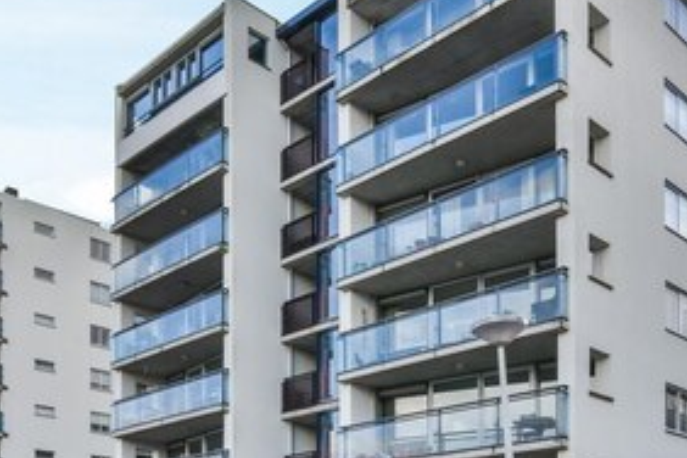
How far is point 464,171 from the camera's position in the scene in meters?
29.7

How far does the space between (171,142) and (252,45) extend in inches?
234

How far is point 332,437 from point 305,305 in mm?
5919

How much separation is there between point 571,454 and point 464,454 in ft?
8.64

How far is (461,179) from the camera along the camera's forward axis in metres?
30.2

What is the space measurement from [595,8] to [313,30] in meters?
12.8

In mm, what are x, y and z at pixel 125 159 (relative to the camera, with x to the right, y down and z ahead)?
(-8756, -2759, 43955)

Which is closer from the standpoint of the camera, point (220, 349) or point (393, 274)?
point (393, 274)

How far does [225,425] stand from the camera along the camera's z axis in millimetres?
34565

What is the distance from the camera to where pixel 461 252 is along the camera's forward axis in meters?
27.5

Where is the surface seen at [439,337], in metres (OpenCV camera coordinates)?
(2.41, 2.72, 26.90)

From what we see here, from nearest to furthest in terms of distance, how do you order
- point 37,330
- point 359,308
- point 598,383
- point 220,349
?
point 598,383, point 359,308, point 220,349, point 37,330

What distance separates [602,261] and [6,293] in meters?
41.6

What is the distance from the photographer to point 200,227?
37286 millimetres

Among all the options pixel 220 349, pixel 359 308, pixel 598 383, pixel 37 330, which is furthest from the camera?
pixel 37 330

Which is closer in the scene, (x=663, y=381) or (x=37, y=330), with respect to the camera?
(x=663, y=381)

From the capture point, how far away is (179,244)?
38.4m

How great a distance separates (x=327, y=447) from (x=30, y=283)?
32493 millimetres

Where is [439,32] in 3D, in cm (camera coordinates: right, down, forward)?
(256, -518, 2920)

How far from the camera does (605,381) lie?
26046 mm

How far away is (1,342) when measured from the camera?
5905 cm

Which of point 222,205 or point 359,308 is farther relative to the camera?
point 222,205

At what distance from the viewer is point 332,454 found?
31.3 m
